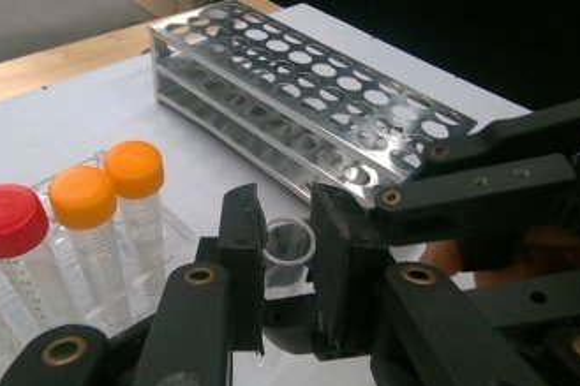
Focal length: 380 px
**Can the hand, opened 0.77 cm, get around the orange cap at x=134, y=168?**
no

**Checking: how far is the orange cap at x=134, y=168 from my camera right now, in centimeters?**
13.5 cm

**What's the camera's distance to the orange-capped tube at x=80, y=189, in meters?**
0.125 m

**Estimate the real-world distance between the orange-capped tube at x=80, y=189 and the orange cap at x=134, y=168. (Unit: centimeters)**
2.0 cm

